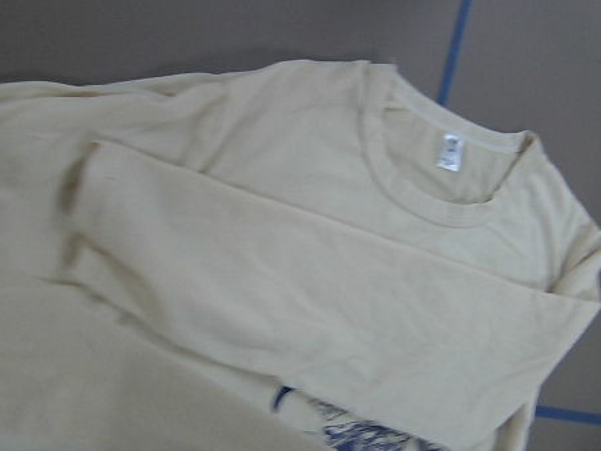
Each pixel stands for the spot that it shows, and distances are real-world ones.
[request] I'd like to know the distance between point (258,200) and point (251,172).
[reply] 17 mm.
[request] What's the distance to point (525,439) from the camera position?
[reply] 535 mm.
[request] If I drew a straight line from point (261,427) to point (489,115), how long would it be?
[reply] 366 mm.
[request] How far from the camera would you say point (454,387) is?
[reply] 473 mm.
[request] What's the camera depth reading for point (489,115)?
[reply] 491 mm.
